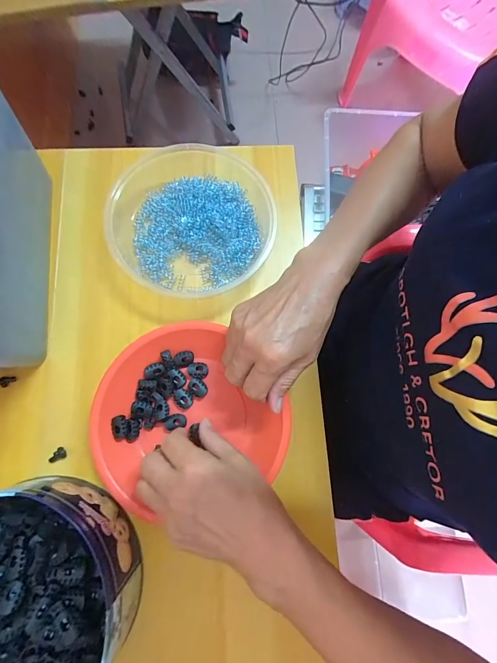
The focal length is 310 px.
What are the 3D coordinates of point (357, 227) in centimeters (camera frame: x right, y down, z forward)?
(10.4, -10.0, 29.9)

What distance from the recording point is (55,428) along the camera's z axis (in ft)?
1.083

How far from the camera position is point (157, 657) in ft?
0.991

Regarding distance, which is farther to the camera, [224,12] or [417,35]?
[224,12]

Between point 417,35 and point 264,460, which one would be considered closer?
point 264,460

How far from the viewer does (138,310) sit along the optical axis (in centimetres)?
36.0

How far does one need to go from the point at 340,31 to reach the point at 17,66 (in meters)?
0.998

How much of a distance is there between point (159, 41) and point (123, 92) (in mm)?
500

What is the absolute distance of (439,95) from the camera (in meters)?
1.152

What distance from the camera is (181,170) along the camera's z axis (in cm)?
38.8

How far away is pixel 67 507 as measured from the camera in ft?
0.861

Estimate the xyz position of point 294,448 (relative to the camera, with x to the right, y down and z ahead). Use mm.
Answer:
(50, 126, 338)

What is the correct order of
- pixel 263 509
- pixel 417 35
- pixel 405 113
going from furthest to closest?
pixel 417 35 > pixel 405 113 > pixel 263 509

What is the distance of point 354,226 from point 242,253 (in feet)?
0.428

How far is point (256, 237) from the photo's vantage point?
0.373m

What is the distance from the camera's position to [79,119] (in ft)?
3.334

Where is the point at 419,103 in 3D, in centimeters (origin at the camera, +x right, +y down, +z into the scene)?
(64.2, -85.4, 117.3)

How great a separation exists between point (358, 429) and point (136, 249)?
358 millimetres

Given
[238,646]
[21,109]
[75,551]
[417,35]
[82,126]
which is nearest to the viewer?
[75,551]

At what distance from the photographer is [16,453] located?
32.5 centimetres

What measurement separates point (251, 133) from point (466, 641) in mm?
1564

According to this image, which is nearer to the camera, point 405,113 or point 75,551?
point 75,551

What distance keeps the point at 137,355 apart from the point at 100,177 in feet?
0.889
